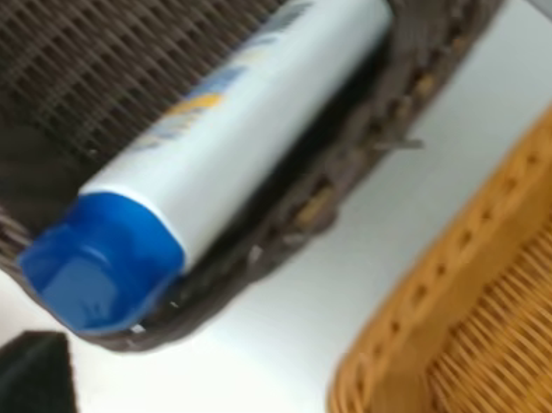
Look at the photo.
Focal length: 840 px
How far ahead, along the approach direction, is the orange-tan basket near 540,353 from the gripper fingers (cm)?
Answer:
19.1
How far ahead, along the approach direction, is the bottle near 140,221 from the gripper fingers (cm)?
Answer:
10.5
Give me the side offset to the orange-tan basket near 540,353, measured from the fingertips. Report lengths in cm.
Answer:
6.6 right
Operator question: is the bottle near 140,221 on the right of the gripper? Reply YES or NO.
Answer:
NO
